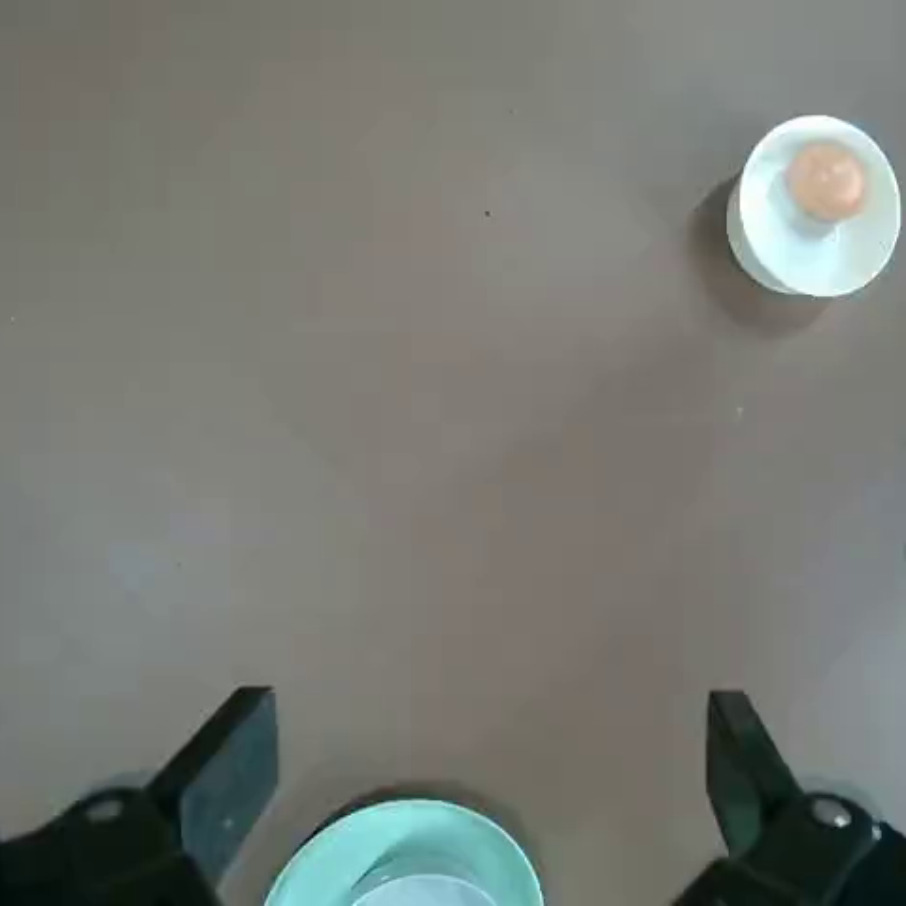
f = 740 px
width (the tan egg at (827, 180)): 5.1 centimeters.
